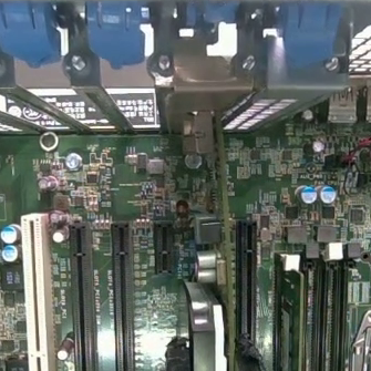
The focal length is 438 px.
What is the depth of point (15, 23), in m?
0.089
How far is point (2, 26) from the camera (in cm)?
8.9
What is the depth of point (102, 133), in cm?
21.0
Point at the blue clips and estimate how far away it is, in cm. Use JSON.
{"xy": [118, 24], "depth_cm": 9.0}
